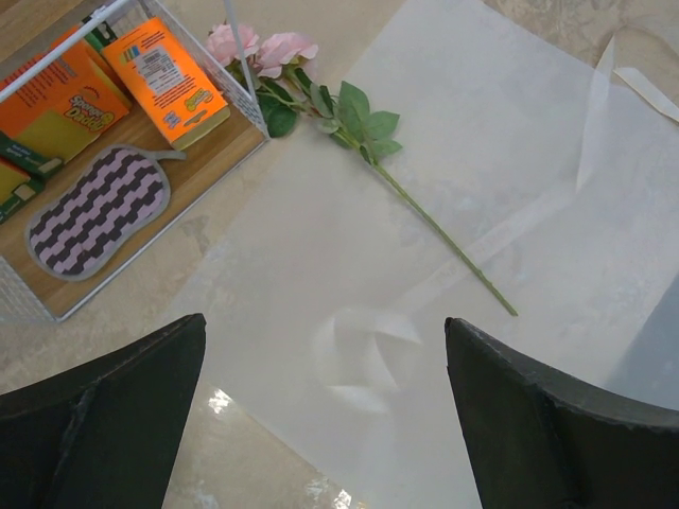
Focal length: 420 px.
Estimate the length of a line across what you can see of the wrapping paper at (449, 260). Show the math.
Physical span ≈ 56.7 cm
Edges: (304, 456), (591, 70)
Span in pixels = √((591 - 304)² + (456 - 70)²) = 481 px
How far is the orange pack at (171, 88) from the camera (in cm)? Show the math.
Physical span ≈ 12.6 cm
Edges: (129, 32), (206, 133)
Span in pixels = √((206 - 129)² + (133 - 32)²) = 127 px
Depth = focal length × physical span / span in pixels = 420 × 12.6 / 127 = 41.7 cm
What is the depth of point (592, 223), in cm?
47.7
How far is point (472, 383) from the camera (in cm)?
11.8
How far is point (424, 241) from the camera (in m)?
0.464
